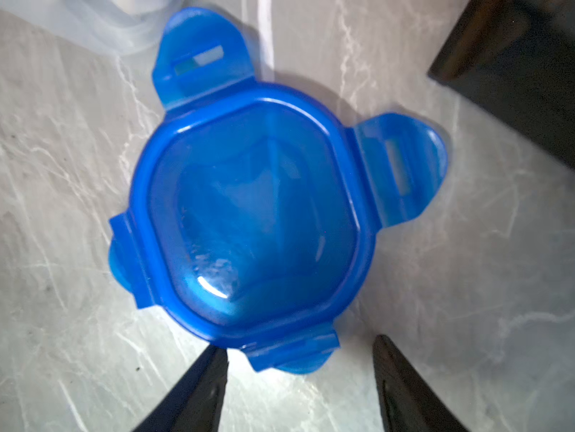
Q: How distant is the spot at x=465, y=375 from the spot at x=184, y=385?
A) 20.9 centimeters B) 42.5 centimeters C) 86.3 centimeters D) 10.3 centimeters
A: D) 10.3 centimeters
Q: Between the loose blue lid seen at x=254, y=217 and the spot at x=393, y=99, how far is it?
A) 11.4 centimeters B) 6.1 centimeters C) 21.3 centimeters
A: B) 6.1 centimeters
Q: Find the depth of the spot at x=537, y=388.
A) 9.0 centimeters B) 18.8 centimeters C) 4.3 centimeters
A: A) 9.0 centimeters
